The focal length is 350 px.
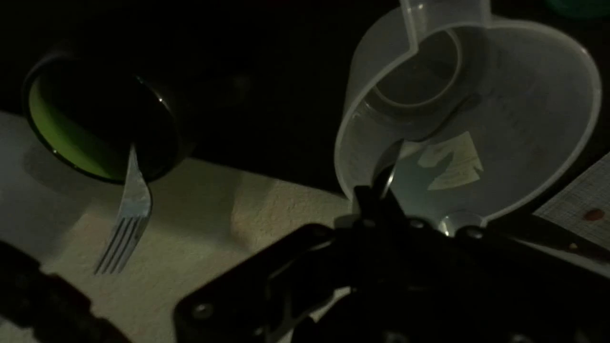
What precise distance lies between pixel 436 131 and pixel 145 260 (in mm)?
245

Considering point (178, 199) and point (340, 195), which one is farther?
point (340, 195)

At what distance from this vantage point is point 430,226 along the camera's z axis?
0.13 meters

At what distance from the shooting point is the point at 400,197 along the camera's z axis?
249 millimetres

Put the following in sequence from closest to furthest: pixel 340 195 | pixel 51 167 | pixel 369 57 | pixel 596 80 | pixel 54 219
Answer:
pixel 596 80 < pixel 369 57 < pixel 54 219 < pixel 51 167 < pixel 340 195

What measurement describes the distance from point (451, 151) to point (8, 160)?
0.35 metres

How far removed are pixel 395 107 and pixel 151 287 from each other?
23.5cm

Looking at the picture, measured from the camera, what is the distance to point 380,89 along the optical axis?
294mm

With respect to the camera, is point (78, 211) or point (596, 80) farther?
point (78, 211)

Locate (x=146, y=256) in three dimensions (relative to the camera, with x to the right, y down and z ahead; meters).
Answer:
(-0.117, 0.061, 0.254)

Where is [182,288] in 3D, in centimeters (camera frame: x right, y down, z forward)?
(-8.7, 8.1, 24.4)

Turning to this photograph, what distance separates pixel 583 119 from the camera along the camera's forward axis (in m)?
0.18

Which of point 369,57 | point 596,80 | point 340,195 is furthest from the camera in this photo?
point 340,195

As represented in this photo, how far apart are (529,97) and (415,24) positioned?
109 mm

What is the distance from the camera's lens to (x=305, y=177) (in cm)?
35.7

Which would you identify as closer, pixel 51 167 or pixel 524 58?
pixel 524 58

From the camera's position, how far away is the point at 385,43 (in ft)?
0.63

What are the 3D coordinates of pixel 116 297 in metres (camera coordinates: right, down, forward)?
(-0.123, 0.081, 0.227)

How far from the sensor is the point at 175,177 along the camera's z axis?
0.32m

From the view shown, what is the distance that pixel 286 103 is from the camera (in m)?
0.30

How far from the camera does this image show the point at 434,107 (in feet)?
0.97

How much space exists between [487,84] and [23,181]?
36.6cm

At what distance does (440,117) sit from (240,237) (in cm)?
19.4
